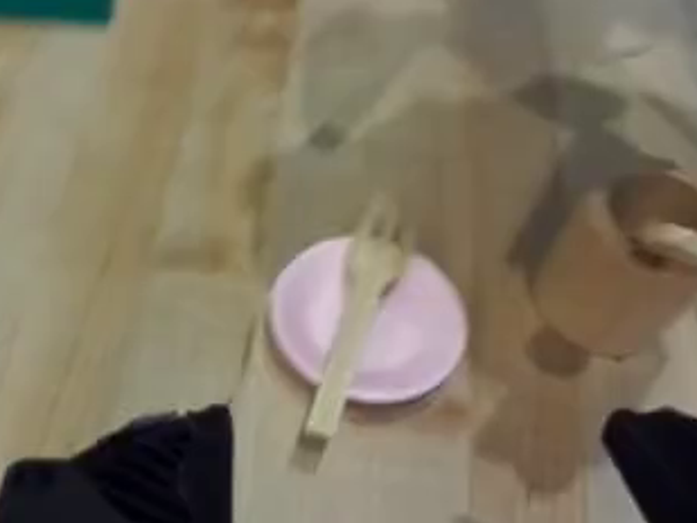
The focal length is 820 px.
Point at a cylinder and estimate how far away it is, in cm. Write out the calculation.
Position in the image: (643, 244)
Edges: (577, 208), (684, 309)
Apparent size = sqrt((684 - 577)^2 + (309 - 208)^2) = 147 px
Actual size: about 5.6 cm
Depth = focal length * actual size / apparent size = 820 * 5.6 / 147 = 31.2 cm
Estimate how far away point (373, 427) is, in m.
0.321
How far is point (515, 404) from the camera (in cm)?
33.0
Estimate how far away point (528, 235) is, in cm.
37.4
